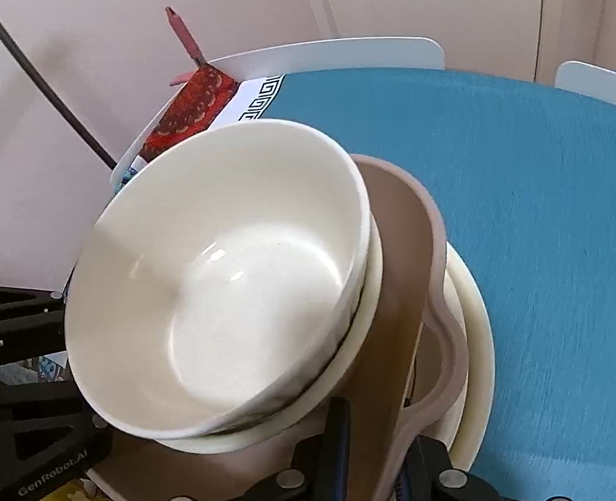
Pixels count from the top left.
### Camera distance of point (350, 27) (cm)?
About 124 cm

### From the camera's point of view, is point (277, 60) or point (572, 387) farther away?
Point (277, 60)

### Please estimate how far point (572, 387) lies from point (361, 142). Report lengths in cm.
About 22 cm

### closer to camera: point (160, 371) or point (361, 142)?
Point (160, 371)

